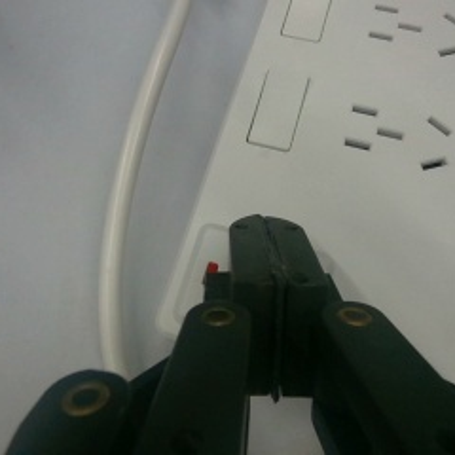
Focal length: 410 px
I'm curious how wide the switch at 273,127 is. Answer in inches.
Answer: It's about 0.5 inches across.
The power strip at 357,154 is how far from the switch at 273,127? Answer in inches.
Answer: Approximately 1.0 inches.
